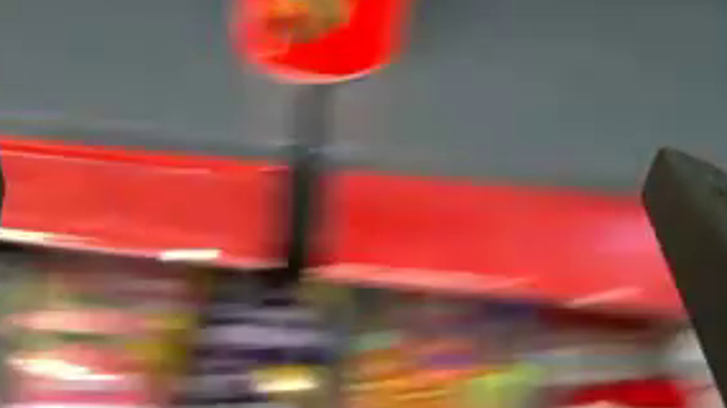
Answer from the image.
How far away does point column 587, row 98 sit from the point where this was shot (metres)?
0.346

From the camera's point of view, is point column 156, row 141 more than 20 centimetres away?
Yes.

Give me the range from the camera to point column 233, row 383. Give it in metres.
0.687

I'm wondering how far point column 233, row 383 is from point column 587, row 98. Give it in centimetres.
43.8

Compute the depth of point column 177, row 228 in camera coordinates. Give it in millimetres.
305

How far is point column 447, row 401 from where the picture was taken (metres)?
0.667

